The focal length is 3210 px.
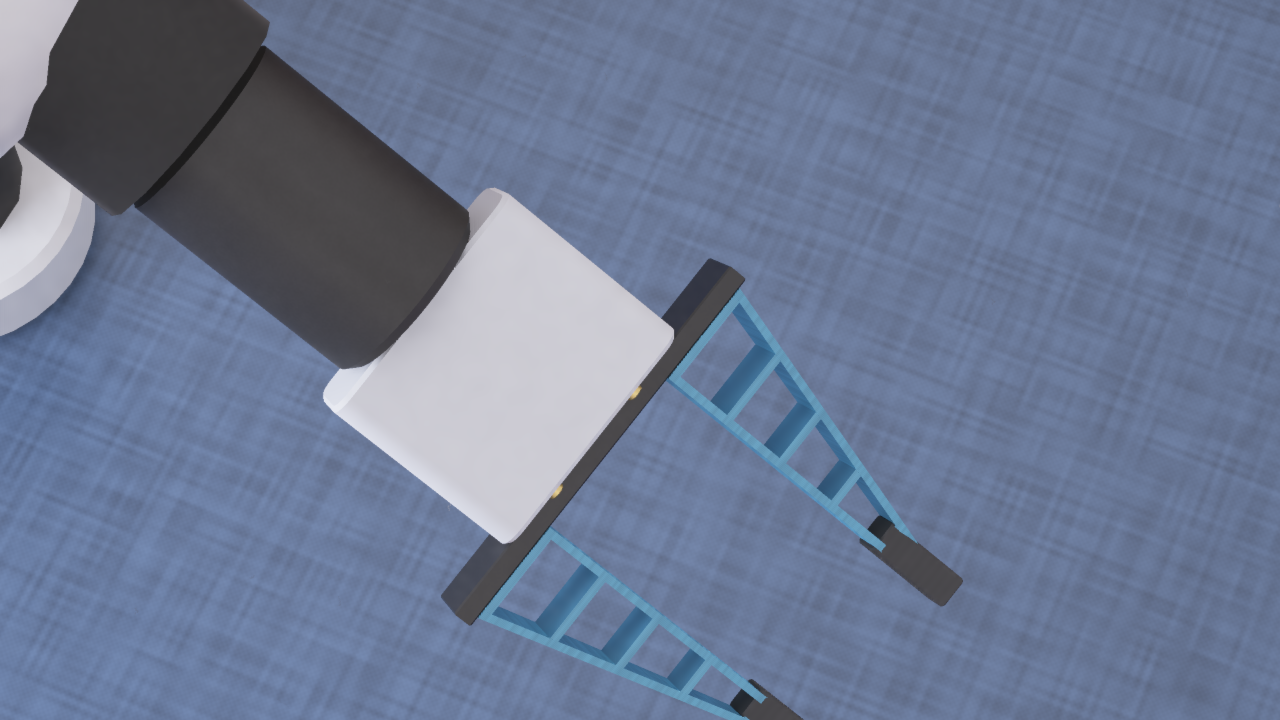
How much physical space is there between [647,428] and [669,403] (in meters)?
0.014

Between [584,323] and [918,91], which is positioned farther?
[918,91]

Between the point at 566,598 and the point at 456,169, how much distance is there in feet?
1.409

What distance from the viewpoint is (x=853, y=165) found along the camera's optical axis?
1287mm

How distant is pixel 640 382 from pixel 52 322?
45.6 cm

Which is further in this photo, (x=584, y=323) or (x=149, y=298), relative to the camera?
(x=149, y=298)

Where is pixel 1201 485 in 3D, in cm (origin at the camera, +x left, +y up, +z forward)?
(-21.4, -4.8, 122.6)

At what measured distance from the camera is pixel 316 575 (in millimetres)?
1211

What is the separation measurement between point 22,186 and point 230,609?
18.7cm

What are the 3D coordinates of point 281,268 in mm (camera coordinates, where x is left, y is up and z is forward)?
(93, 24, 832)

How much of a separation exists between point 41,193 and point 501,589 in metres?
0.441

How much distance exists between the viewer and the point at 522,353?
856mm

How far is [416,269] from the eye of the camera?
83.6 centimetres

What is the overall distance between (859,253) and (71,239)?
0.308m

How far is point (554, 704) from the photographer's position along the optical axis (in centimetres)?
118.9

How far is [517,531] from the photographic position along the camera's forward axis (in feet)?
2.831

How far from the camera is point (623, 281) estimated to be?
1265 millimetres

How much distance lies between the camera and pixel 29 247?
123.4 centimetres

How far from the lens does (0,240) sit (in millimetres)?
1235

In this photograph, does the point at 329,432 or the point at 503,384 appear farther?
the point at 329,432

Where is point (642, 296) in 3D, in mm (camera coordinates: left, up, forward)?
(-1, 25, 1262)
